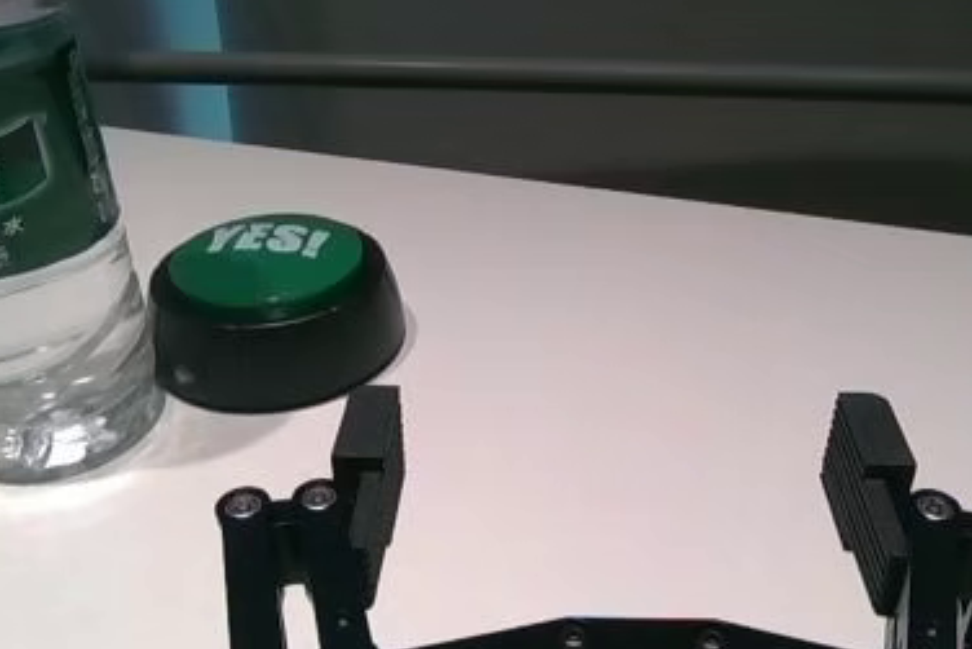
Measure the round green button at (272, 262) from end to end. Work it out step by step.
Physical span ≈ 6.1 cm
Edge pixels: (180, 245), (353, 277)
Span in the image = √((353 - 180)² + (277 - 245)²) = 176 px
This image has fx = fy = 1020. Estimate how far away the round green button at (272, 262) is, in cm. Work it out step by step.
Distance from the camera = focal length × physical span / span in the image = 1020 × 6.1 / 176 = 35.4 cm
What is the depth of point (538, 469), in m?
0.298
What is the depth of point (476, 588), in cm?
25.7
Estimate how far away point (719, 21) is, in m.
0.893
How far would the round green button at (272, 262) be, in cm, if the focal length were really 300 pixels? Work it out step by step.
Distance from the camera = focal length × physical span / span in the image = 300 × 6.1 / 176 = 10.4 cm
